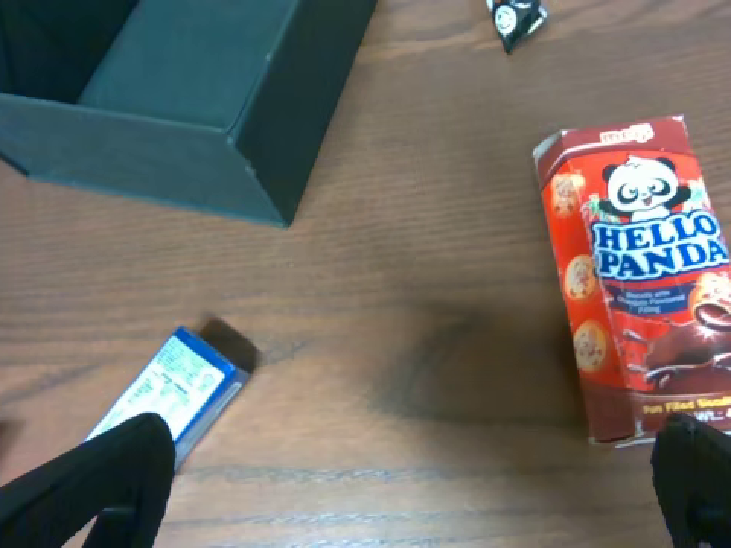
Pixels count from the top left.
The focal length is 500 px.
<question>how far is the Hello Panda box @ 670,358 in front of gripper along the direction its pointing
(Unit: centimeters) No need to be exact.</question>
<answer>9 centimeters.</answer>
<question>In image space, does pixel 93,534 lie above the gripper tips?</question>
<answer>No.</answer>
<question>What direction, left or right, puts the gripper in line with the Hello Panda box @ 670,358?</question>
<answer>Right.</answer>
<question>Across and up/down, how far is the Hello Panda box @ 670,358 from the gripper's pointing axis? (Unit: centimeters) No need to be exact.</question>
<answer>10 centimeters to the right, 4 centimeters down.</answer>
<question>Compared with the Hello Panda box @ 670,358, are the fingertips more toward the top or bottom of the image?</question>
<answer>Bottom.</answer>
